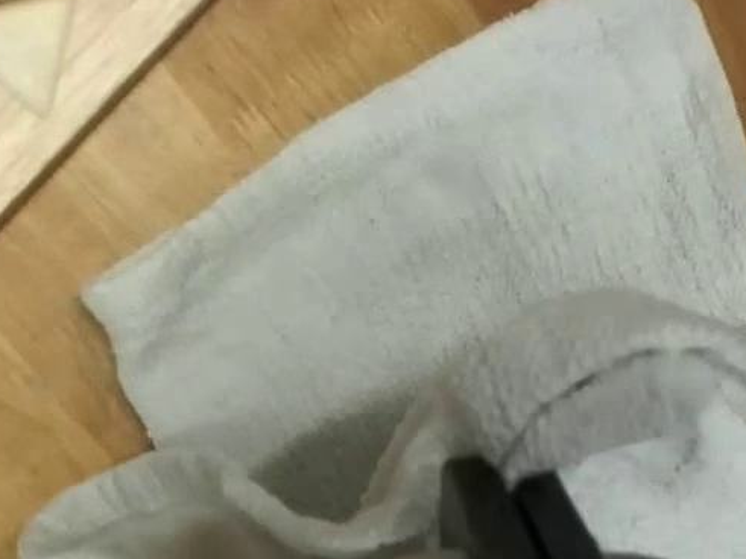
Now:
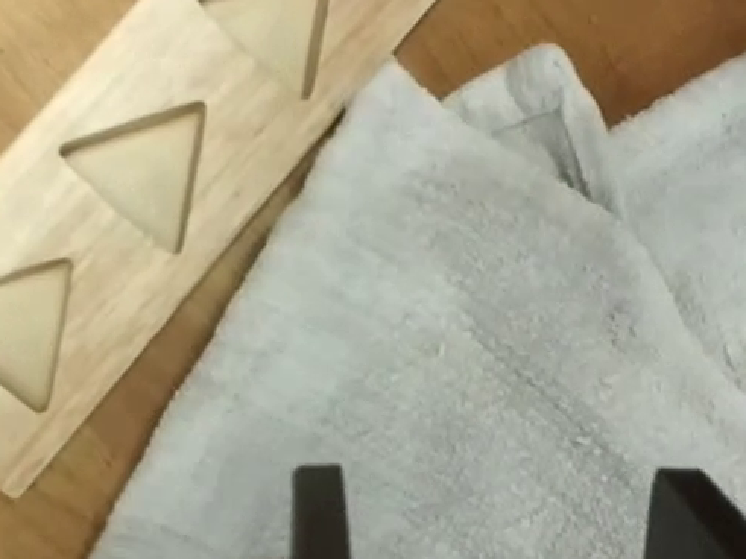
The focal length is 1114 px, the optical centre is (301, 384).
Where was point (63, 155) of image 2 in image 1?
out of view
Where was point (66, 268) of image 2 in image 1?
out of view
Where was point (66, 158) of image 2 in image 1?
out of view
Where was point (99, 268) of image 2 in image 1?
out of view
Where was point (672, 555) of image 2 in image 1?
on the gripper
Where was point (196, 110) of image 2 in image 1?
out of view
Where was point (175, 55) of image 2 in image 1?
out of view
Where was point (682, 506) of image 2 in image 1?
on the gripper
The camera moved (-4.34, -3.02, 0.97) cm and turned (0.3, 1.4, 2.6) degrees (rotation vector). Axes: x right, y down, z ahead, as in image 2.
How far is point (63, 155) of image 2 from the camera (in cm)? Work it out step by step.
Match in image 1: out of view, so can't triangulate
Estimated depth ≈ 25.9 cm
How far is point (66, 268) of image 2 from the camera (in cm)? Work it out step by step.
Match in image 1: out of view, so can't triangulate
Estimated depth ≈ 26.0 cm
